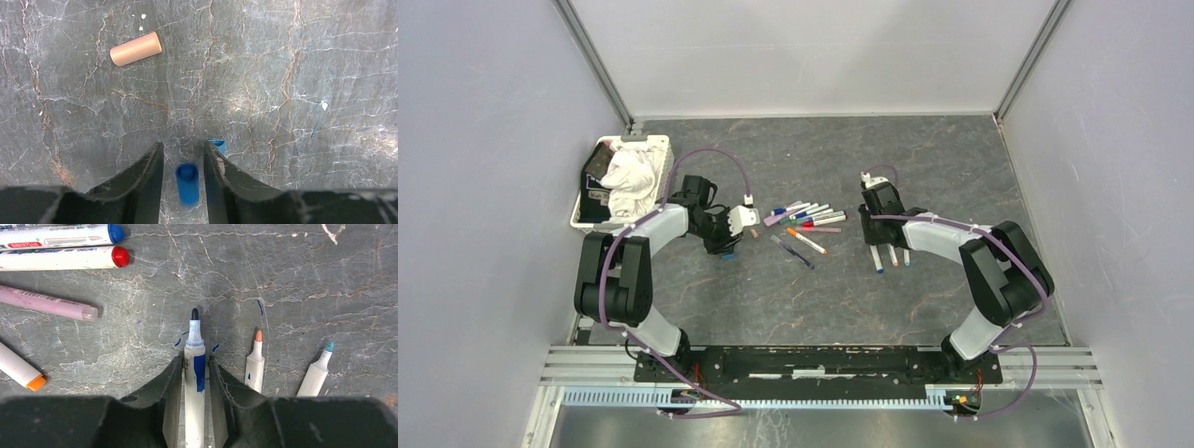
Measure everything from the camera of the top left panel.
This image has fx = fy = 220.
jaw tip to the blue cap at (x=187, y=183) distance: 1.3 inches
